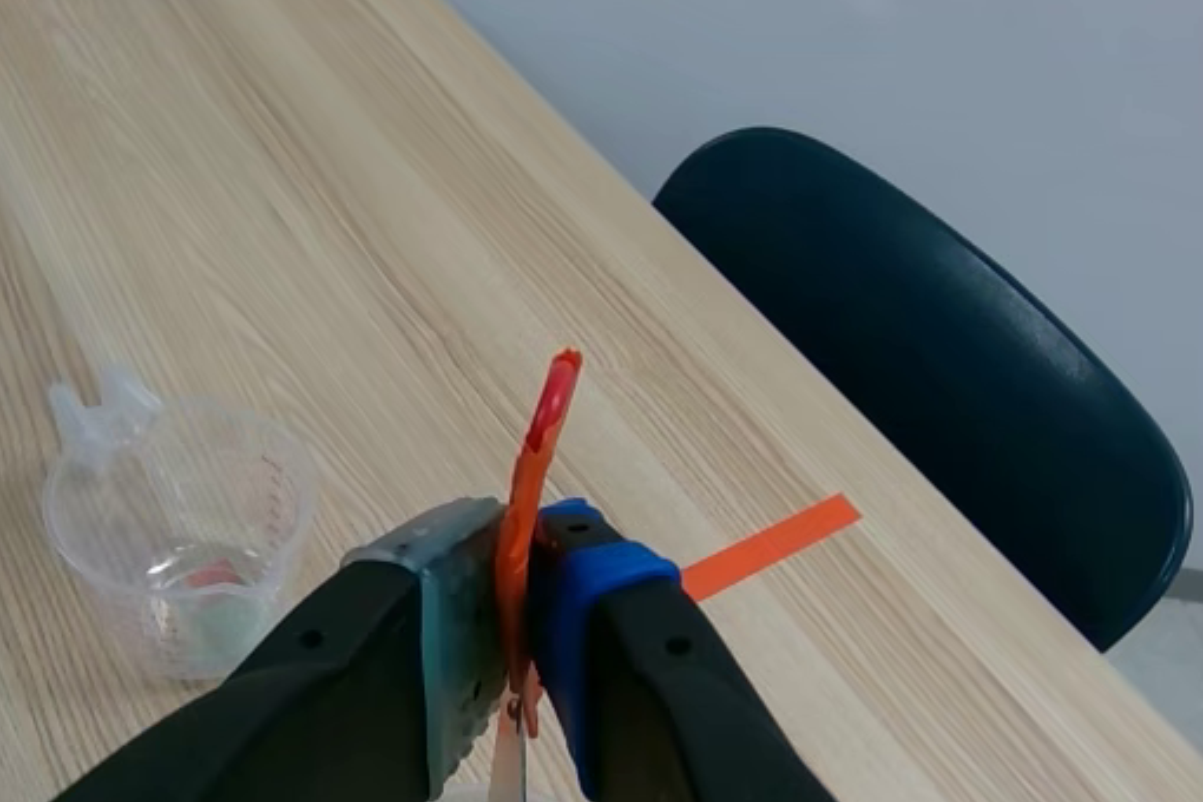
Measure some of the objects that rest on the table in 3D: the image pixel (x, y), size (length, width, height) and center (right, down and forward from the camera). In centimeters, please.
- clear plastic measuring cup: [185, 520]; [10.5, 9.7, 7.9]; [-16.8, 5.5, 37.8] cm

